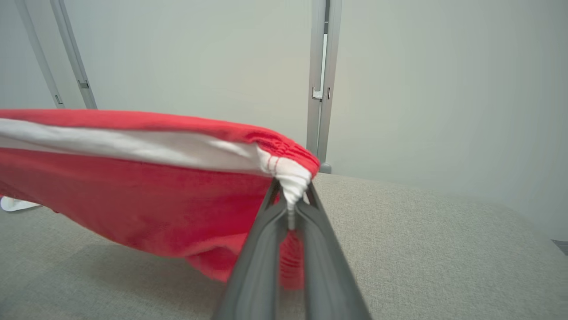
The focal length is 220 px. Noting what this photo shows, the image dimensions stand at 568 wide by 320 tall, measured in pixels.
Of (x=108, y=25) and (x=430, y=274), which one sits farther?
(x=108, y=25)

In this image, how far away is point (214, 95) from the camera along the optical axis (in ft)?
2.515

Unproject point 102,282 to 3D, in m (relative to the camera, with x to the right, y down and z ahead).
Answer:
(-0.202, 0.138, 0.235)

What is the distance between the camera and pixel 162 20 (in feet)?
2.304

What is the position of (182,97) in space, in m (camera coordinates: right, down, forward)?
(-0.373, -0.228, 0.805)

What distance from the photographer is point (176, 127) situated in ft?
0.340

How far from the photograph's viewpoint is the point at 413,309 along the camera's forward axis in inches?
8.33

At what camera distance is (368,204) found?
0.361 m

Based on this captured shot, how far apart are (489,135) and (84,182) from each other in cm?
84.5

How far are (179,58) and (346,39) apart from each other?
0.553m

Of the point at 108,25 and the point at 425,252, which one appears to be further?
the point at 108,25

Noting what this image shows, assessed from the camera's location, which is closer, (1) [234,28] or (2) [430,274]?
(2) [430,274]

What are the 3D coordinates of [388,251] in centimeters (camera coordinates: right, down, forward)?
(13.4, 11.8, 27.4)

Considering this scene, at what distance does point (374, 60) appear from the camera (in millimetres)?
597

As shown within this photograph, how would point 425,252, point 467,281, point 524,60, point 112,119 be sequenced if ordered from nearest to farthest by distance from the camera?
point 112,119 → point 467,281 → point 425,252 → point 524,60

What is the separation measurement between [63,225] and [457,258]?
0.547 metres

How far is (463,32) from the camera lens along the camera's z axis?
20.34 inches

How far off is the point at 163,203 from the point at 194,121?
79mm

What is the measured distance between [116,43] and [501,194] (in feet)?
4.579

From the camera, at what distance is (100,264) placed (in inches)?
10.02

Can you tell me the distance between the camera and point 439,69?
0.562 metres

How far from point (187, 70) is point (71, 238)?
24.63 inches

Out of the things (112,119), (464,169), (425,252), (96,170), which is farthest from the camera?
(464,169)
